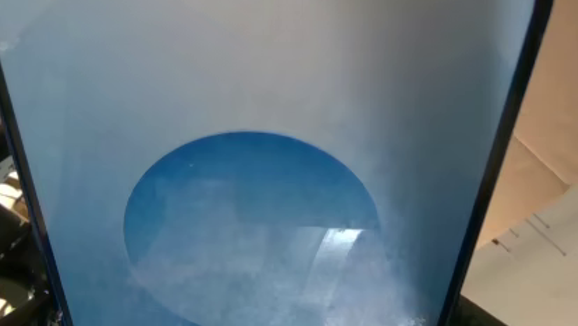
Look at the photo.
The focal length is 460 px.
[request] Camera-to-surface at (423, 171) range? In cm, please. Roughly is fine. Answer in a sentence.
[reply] I'd say 7 centimeters.
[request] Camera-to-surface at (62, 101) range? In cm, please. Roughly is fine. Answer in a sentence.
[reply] I'd say 6 centimeters.
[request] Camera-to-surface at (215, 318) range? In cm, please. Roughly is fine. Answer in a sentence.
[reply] I'd say 8 centimeters.
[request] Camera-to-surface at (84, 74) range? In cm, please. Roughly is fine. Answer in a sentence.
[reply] I'd say 6 centimeters.
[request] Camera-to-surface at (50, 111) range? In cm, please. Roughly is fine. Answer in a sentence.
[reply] I'd say 6 centimeters.
